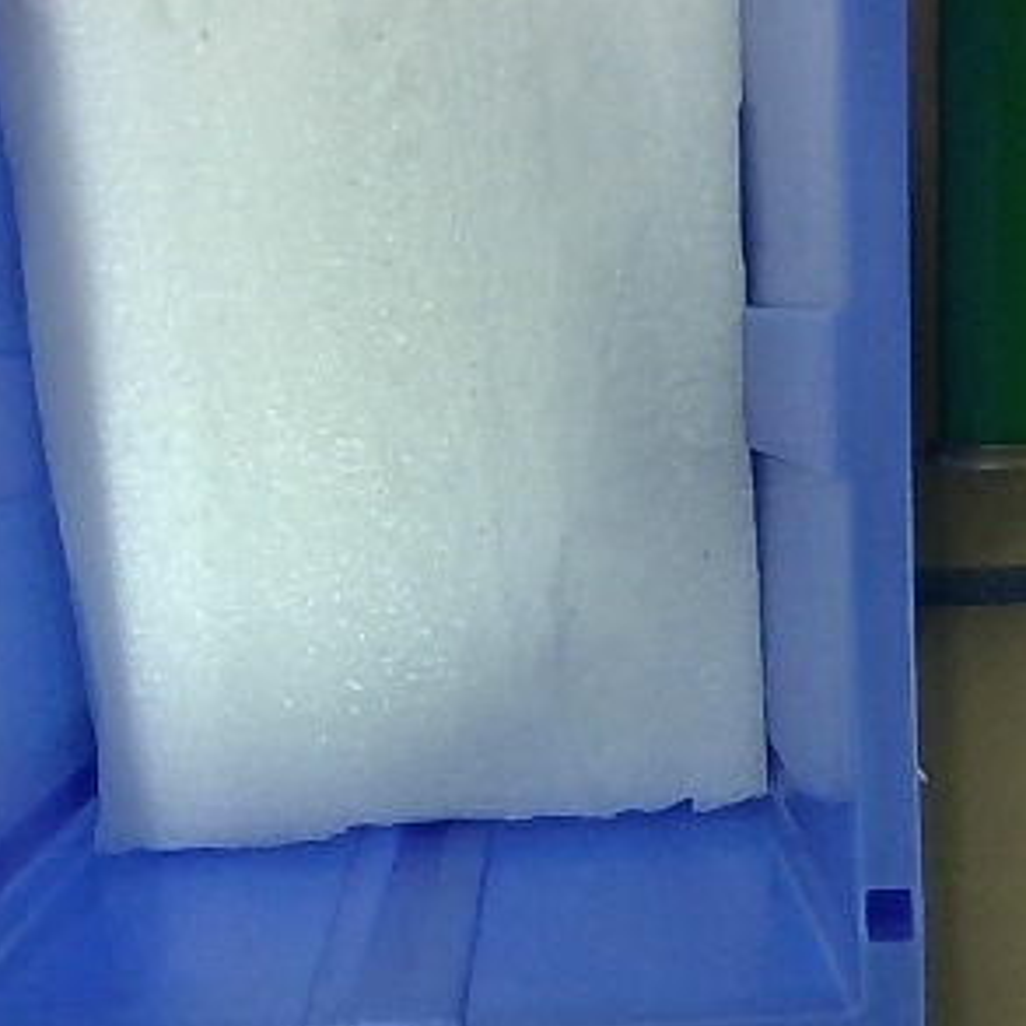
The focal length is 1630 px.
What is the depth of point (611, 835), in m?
0.40
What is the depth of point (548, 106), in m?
0.38
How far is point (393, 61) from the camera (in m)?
0.37
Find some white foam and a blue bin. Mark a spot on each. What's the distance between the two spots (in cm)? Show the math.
White foam: at (365, 71), depth ≈ 37.4 cm
Blue bin: at (15, 968), depth ≈ 35.1 cm
Difference in the image plane ≈ 21.4 cm
Depth difference = 37.4 − 35.1 = 2.3 cm
Distance = √(difference in the image plane² + depth difference²) = √(21.4² + 2.3²) = 21.5 cm
